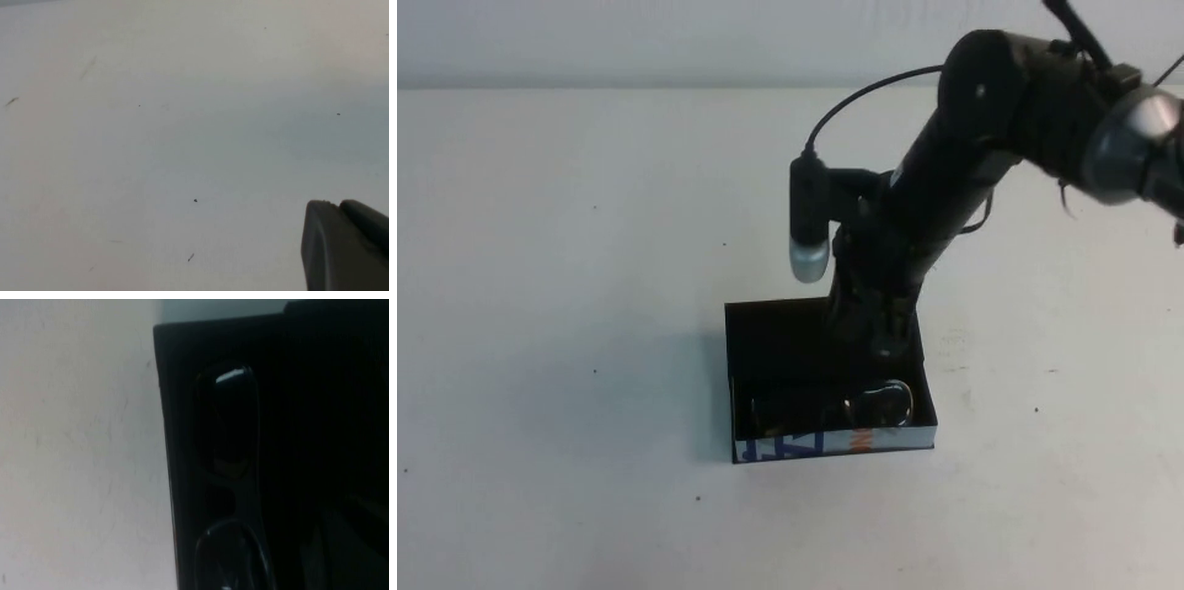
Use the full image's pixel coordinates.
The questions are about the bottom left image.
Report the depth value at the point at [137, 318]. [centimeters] Its depth is about 21.2 centimeters.
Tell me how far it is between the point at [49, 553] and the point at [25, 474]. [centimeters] Roughly 4.6 centimeters in a straight line.
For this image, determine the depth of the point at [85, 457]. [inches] Maybe 8.3 inches.
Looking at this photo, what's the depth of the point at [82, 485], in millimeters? Depth: 210 millimeters.
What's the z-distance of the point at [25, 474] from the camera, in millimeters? 211 millimeters or so.
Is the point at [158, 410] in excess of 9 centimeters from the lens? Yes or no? Yes
